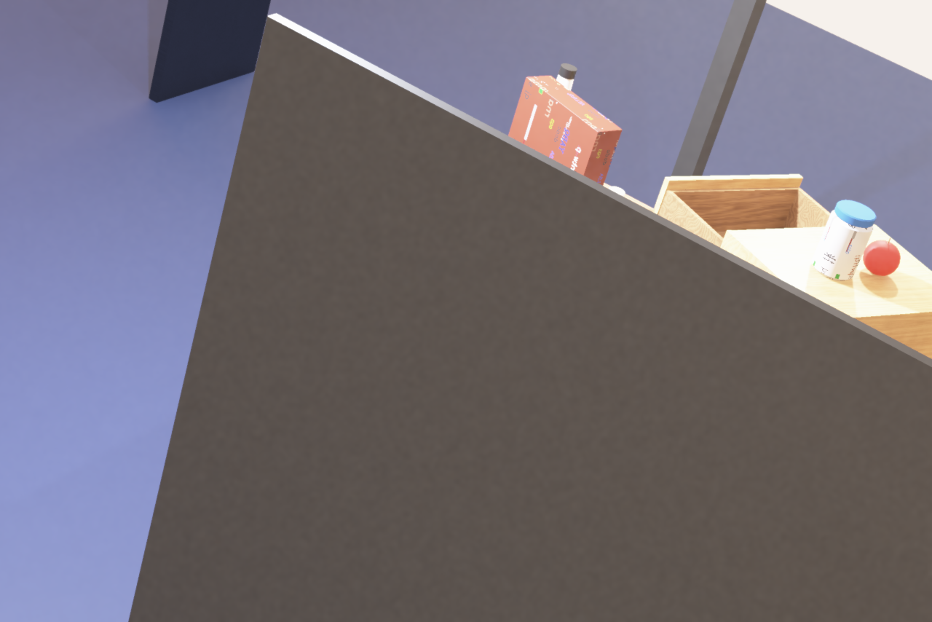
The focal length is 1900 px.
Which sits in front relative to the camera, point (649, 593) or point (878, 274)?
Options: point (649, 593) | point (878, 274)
point (649, 593)
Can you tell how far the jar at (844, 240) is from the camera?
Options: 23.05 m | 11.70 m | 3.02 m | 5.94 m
3.02 m
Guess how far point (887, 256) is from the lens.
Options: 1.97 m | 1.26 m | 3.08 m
3.08 m
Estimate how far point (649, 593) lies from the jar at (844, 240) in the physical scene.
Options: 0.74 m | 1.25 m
0.74 m
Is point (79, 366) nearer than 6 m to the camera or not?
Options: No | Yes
Yes
